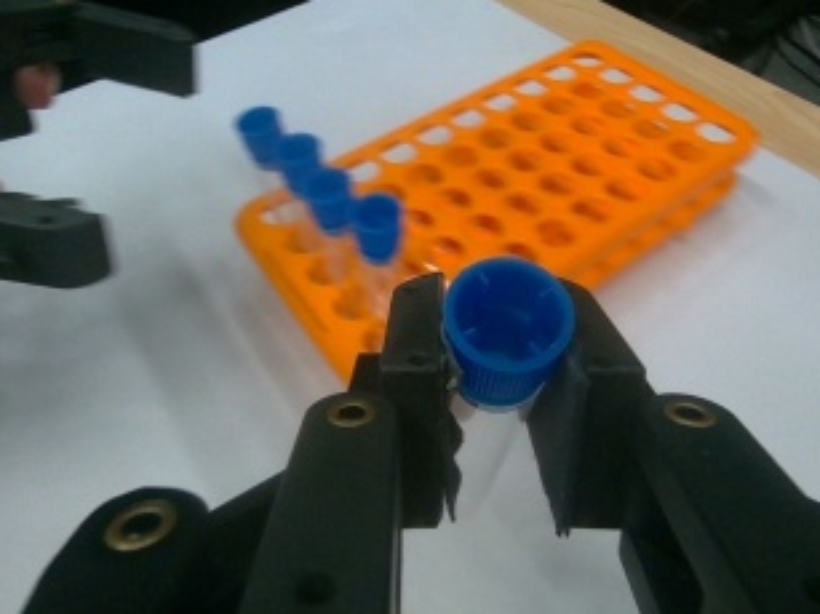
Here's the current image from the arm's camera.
Should a centred tool travel away from or towards the left side of the frame to grab the orange rack seen at column 578, row 161?
Away from.
If the image is turned a quarter turn clockwise, does the blue cap seen at column 511, row 313 end up lower or higher than the blue-capped tube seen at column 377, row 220?
Lower.
In which direction, leftward or rightward from the camera, would a sideways sweep of the blue cap seen at column 511, row 313 bring it into contact with the blue-capped tube?
Leftward.
Sweeping your gaze down the frame from its upper edge, which would you notice first, the blue cap seen at column 511, row 313 or the blue-capped tube?
The blue-capped tube.
